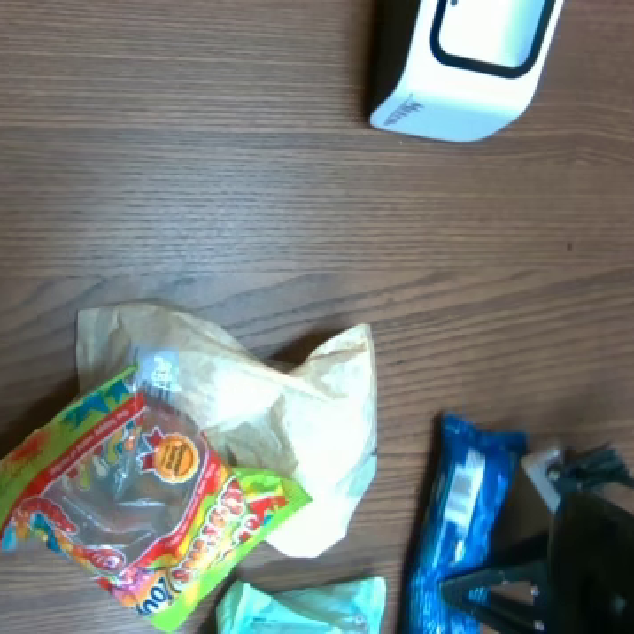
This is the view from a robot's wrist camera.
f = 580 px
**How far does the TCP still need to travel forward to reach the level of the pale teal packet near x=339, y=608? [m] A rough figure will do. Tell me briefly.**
That'd be 0.18 m.

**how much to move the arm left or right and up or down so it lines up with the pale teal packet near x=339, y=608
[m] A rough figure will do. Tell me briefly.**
Go 0.07 m to the right and 0.27 m down.

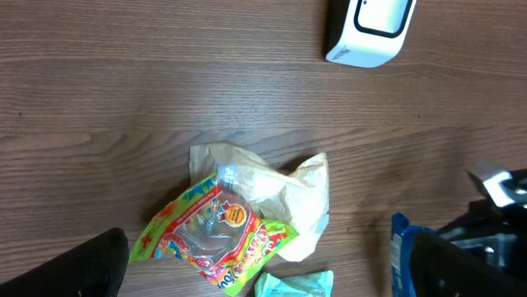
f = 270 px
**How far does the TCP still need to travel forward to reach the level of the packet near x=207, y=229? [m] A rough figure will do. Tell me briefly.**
That'd be 0.15 m.

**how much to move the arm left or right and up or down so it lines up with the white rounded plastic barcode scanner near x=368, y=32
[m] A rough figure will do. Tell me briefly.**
Go 0.13 m to the right and 0.06 m up.

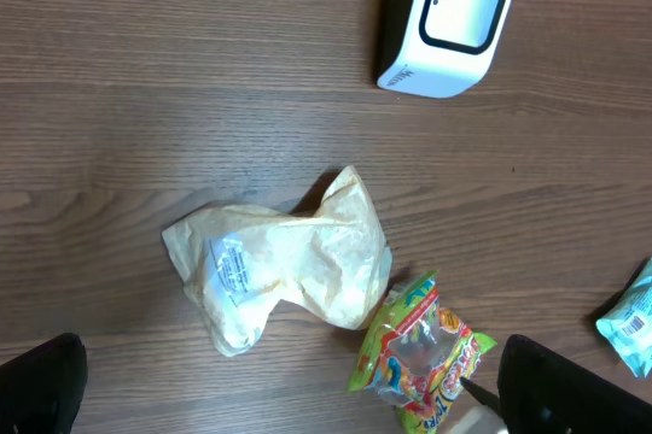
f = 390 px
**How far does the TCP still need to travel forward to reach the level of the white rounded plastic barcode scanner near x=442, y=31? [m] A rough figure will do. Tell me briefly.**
That'd be 0.29 m.

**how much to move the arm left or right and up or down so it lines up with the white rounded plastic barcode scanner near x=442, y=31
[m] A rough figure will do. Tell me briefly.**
Go 0.13 m to the right and 0.07 m up.

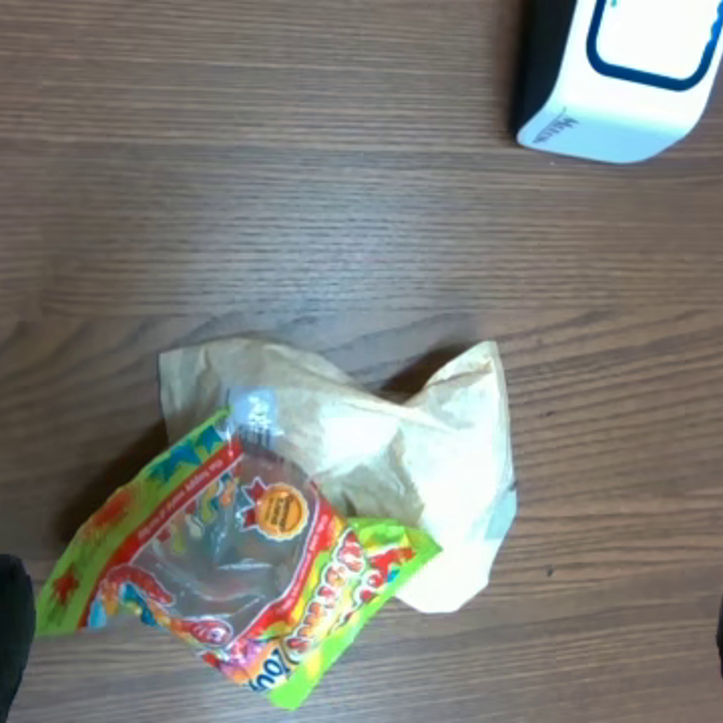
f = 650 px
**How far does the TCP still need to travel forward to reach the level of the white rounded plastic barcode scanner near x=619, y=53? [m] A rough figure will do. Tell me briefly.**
That'd be 0.29 m.

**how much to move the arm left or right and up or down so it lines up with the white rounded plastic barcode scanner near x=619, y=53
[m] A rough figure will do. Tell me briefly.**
Go 0.13 m to the right and 0.07 m up.

